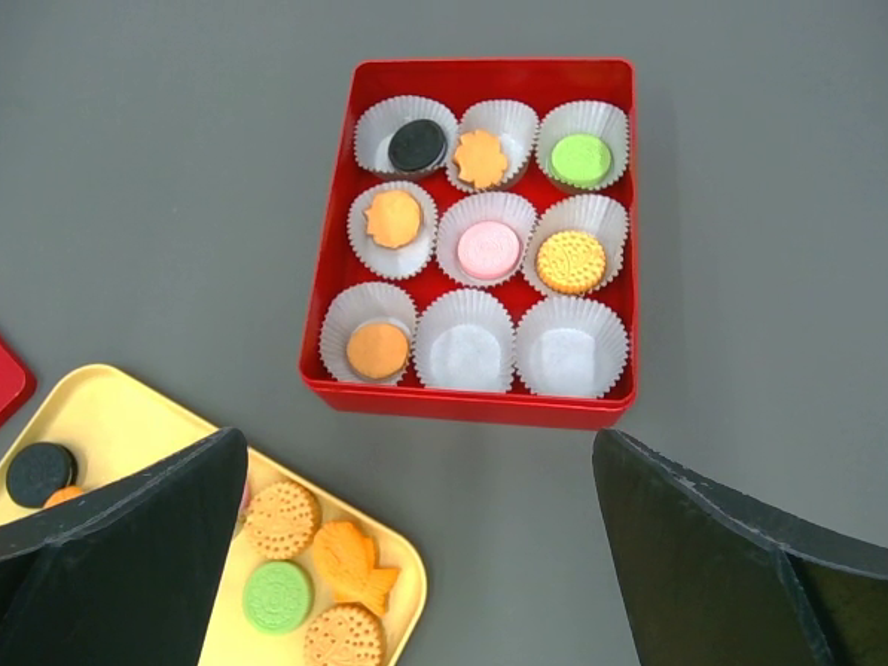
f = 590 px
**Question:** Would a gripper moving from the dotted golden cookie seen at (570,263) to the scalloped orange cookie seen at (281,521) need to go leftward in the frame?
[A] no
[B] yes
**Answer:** B

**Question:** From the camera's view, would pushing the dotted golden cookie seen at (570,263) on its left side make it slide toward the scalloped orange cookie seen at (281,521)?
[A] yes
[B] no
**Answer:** B

